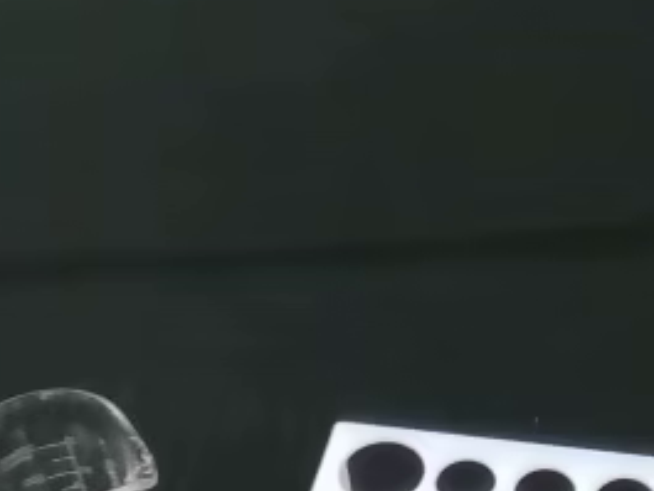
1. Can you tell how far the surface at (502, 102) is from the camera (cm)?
84.7 cm.
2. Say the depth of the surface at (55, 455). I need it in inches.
23.1 in.
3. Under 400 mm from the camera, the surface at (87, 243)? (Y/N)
N.
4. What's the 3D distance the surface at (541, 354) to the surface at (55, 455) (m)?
0.229 m.
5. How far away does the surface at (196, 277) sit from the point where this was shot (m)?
0.764 m.
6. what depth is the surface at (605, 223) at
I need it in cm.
75.9 cm.
